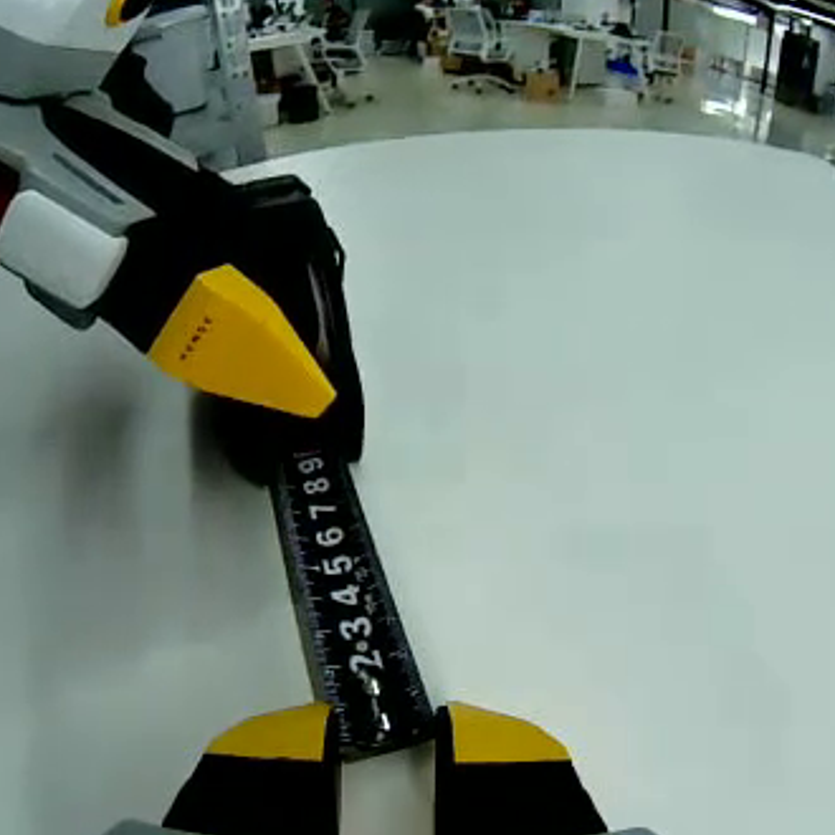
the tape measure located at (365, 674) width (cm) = 2.4
